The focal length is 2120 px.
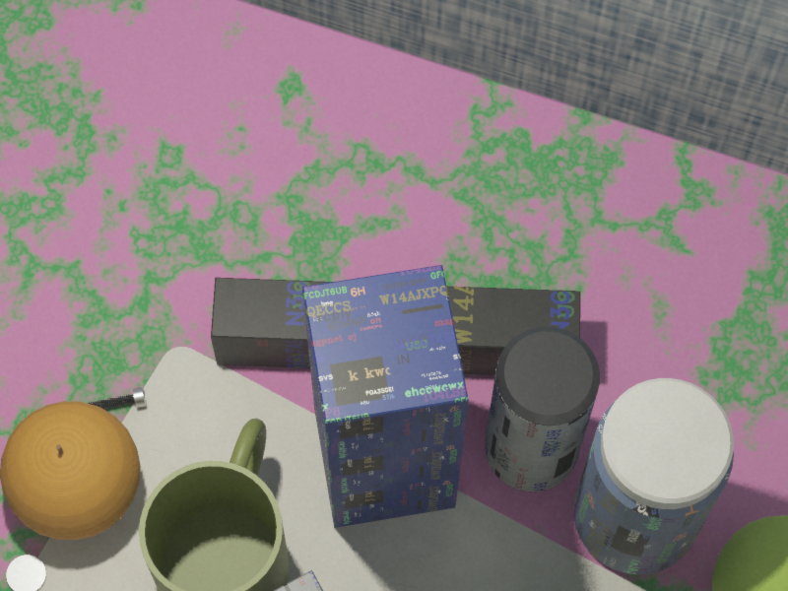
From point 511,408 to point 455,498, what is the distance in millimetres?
114

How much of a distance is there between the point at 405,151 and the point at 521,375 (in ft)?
0.777

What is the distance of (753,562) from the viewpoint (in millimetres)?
1110

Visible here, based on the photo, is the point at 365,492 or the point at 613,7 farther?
the point at 613,7

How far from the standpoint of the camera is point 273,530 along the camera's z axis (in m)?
1.169

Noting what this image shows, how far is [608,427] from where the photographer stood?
1.049 metres

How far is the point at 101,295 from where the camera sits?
1.230 meters

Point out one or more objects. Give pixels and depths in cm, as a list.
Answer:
- box (386, 393): 100.2 cm
- bolt (126, 399): 119.9 cm

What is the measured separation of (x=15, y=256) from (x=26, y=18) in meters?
0.157

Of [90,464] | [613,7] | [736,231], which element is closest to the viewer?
[90,464]

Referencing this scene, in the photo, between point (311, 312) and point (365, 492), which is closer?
point (311, 312)

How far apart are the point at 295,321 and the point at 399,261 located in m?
0.094

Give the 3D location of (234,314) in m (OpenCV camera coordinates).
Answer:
(-0.088, 0.011, 1.174)

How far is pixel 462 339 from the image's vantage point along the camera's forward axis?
1.170 meters

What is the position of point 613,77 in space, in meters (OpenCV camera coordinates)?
(0.152, -0.151, 1.464)

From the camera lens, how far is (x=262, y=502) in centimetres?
113.3

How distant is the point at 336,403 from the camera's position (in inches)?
39.38

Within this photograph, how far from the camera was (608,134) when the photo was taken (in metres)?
1.268
